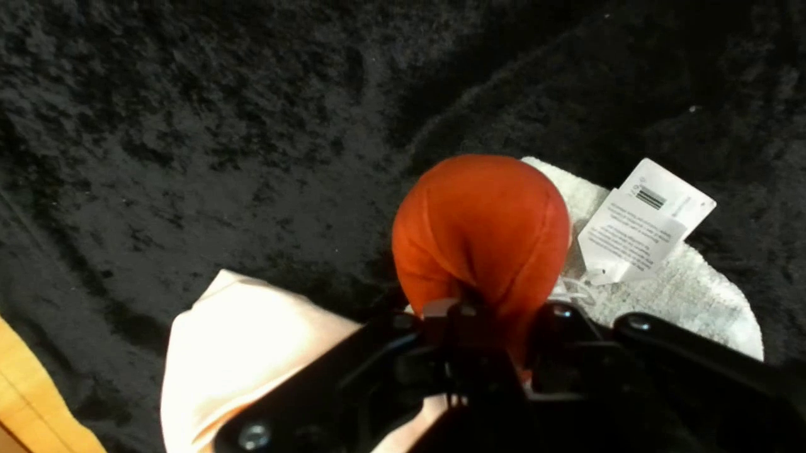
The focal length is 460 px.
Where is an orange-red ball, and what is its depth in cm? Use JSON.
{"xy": [482, 219], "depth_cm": 14.4}
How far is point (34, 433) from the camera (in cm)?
32.5
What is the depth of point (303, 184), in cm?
22.3
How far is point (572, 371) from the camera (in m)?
0.105
